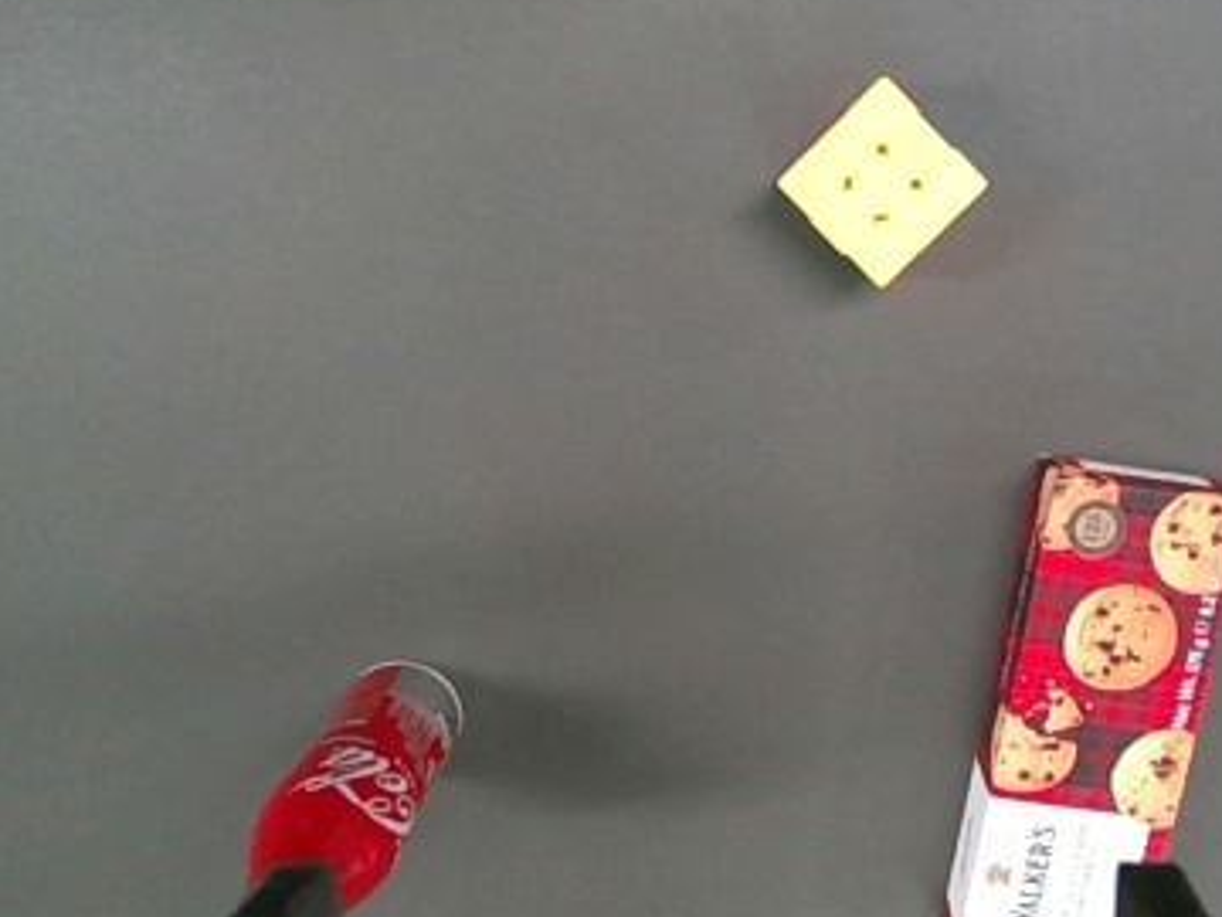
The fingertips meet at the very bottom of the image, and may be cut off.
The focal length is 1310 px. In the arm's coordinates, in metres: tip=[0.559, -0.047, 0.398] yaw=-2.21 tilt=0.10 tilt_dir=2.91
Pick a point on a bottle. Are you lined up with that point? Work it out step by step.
Bottle: pixel (347, 803)
Going straight down, the gripper lands at: (739, 355)
Offset right in the image ~ -0.145 m
Offset up in the image ~ -0.144 m
Image right, in the arm's axes = (cos(yaw), sin(yaw)) = (cos(-2.21), sin(-2.21)) = (-0.597, -0.803)
Image up, in the arm's axes = (-sin(yaw), cos(yaw)) = (0.803, -0.597)
Move = offset right * image right + offset up * image up = -0.145 * (-0.597, -0.803) + (-0.144) * (0.803, -0.597) = (-0.029, 0.202) m
Target = tip + move = (0.559, -0.047) + (-0.029, 0.202) = (0.530, 0.155) m
Distance to move = sqrt((-0.029)**2 + 0.202**2) = 0.204 m
Lined up (within 0.02 m)? 0.204 >= 0.02, so no
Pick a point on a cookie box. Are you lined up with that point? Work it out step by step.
Cookie box: pixel (1132, 555)
Going straight down, the gripper lands at: (739, 355)
Offset right in the image ~ 0.161 m
Offset up in the image ~ -0.081 m
Image right, in the arm's axes = (cos(yaw), sin(yaw)) = (cos(-2.21), sin(-2.21)) = (-0.597, -0.803)
Image up, in the arm's axes = (-sin(yaw), cos(yaw)) = (0.803, -0.597)
Move = offset right * image right + offset up * image up = 0.161 * (-0.597, -0.803) + (-0.081) * (0.803, -0.597) = (-0.161, -0.081) m
Target = tip + move = (0.559, -0.047) + (-0.161, -0.081) = (0.398, -0.128) m
Distance to move = sqrt((-0.161)**2 + (-0.081)**2) = 0.180 m
Lined up (within 0.02 m)? 0.180 >= 0.02, so no
